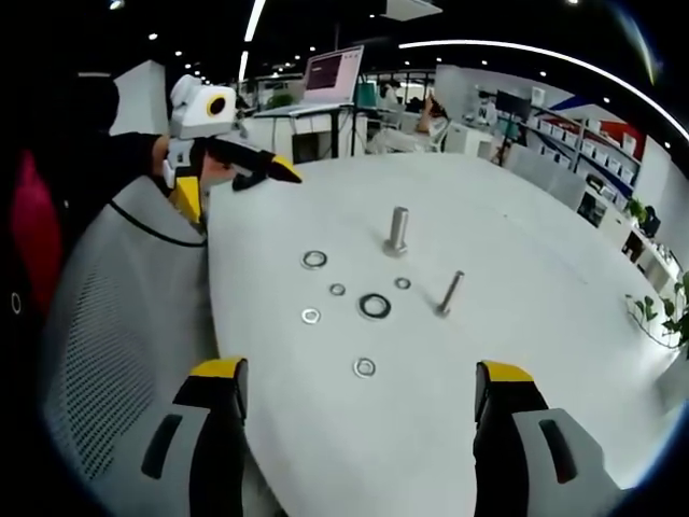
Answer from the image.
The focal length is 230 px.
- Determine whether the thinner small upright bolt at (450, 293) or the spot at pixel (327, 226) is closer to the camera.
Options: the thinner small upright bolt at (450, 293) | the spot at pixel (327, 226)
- the thinner small upright bolt at (450, 293)
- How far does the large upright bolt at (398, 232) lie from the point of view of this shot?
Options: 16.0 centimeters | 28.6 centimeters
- 28.6 centimeters
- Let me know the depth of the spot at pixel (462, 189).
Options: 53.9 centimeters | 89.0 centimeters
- 53.9 centimeters
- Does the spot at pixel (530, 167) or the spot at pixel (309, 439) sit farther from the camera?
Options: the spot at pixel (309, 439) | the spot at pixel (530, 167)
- the spot at pixel (530, 167)
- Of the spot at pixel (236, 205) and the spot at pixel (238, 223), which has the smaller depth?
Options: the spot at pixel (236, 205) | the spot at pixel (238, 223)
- the spot at pixel (238, 223)
